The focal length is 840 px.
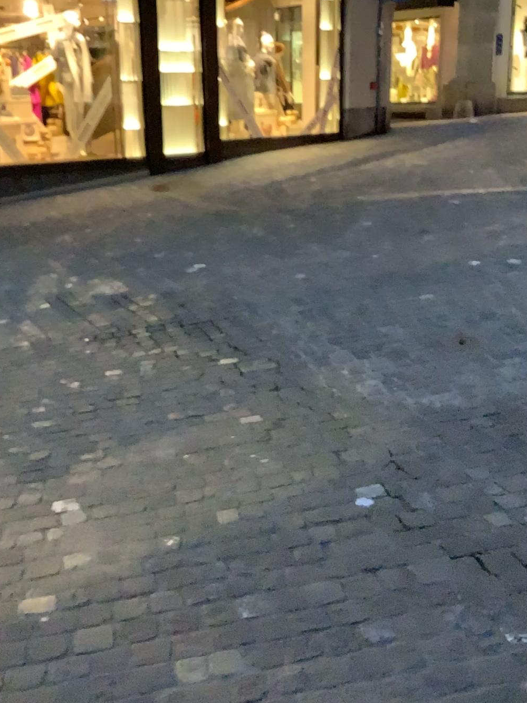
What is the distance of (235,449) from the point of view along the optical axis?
3.36m

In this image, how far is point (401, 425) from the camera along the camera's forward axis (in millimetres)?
3414

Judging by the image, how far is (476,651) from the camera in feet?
6.72

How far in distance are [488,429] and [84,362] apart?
7.57 feet

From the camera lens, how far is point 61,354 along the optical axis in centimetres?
482

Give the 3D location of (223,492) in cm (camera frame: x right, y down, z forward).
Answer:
(-14, 49, 299)

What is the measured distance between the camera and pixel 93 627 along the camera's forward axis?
226 cm

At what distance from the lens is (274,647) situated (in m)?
2.13

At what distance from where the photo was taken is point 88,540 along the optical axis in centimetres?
272

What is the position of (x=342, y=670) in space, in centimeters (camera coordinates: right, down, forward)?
(18, 75, 203)

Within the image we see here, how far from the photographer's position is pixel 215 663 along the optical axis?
2091mm

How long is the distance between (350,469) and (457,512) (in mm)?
494

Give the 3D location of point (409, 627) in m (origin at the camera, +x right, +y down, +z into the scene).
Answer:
(0.36, 0.69, 2.16)

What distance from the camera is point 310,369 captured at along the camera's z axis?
164 inches
